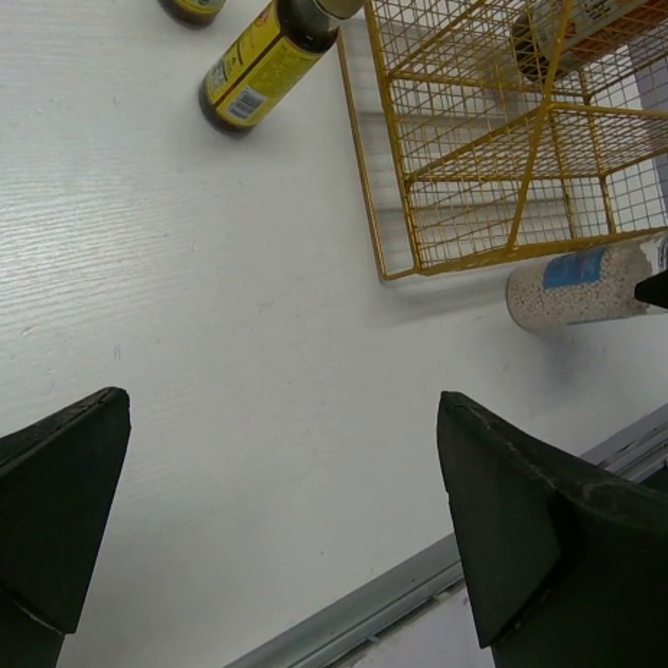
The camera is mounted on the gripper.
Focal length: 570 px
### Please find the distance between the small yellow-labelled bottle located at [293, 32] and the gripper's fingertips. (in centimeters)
21.5 cm

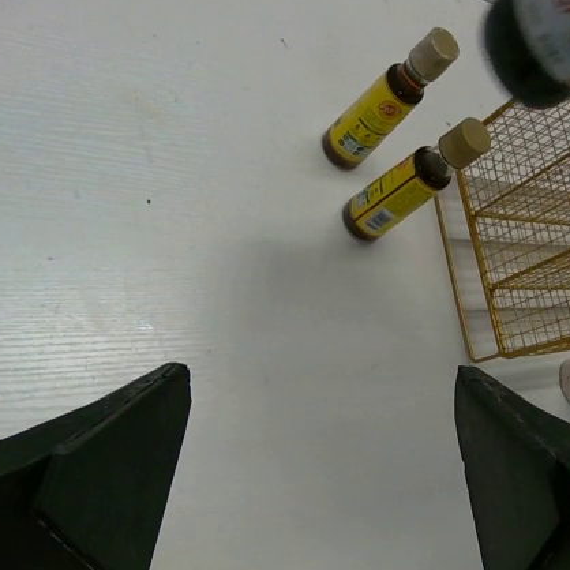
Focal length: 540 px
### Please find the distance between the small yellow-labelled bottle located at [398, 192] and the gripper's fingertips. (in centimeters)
30.7 cm

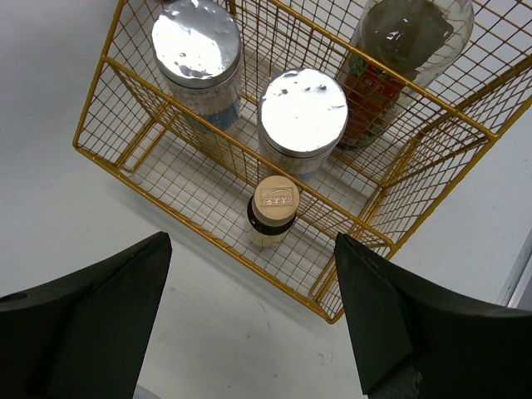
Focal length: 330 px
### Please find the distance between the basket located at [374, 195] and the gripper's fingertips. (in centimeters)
26.3 cm

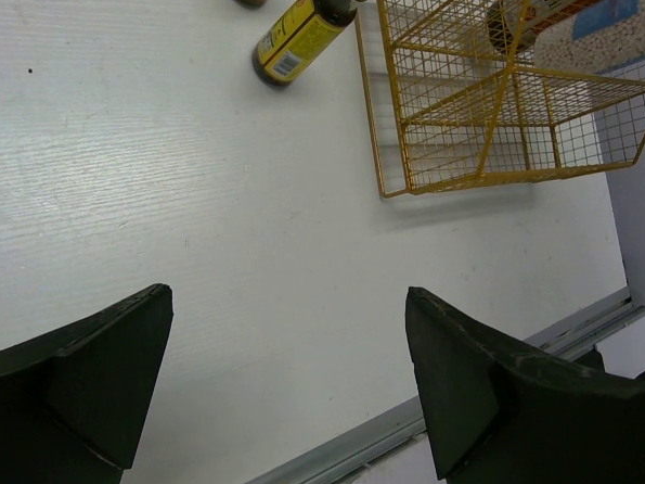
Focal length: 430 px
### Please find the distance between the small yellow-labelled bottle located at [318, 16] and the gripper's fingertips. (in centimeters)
22.7 cm

